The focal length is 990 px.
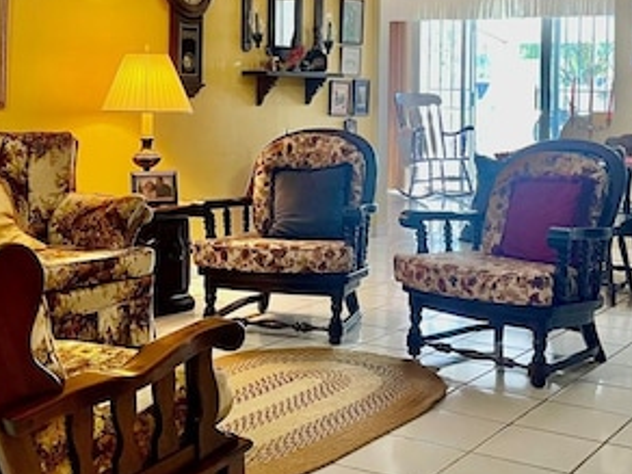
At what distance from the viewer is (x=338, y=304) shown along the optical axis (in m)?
4.79

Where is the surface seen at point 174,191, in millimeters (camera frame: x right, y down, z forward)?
(-784, -256, 5481)

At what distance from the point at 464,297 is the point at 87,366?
6.76 feet

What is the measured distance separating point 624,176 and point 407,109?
17.6 ft

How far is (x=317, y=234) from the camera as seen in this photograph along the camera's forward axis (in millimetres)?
5087

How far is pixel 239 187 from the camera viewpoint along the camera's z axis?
6666mm

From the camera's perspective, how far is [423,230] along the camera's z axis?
189 inches

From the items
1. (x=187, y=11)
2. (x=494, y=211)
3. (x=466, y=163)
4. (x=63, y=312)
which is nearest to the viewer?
(x=63, y=312)

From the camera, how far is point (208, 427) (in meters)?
2.58

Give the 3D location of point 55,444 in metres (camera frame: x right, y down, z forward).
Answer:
(-0.55, 0.43, 2.15)

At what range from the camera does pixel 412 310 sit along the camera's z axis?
4.46 meters

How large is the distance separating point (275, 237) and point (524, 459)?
216 centimetres

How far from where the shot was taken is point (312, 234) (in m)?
5.09

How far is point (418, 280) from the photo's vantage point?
4.38 m

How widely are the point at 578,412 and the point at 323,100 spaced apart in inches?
161

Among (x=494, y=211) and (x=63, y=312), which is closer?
(x=63, y=312)

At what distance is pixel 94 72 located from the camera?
5.44 metres

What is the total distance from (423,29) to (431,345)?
6.50m

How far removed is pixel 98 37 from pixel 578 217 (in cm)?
281

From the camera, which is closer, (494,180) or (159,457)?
(159,457)

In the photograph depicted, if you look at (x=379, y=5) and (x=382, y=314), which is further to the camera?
(x=379, y=5)

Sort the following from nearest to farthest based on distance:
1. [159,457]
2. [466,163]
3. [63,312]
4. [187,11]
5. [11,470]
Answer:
1. [11,470]
2. [159,457]
3. [63,312]
4. [187,11]
5. [466,163]

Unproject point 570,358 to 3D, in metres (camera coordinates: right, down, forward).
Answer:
(1.09, 0.51, 4.32)
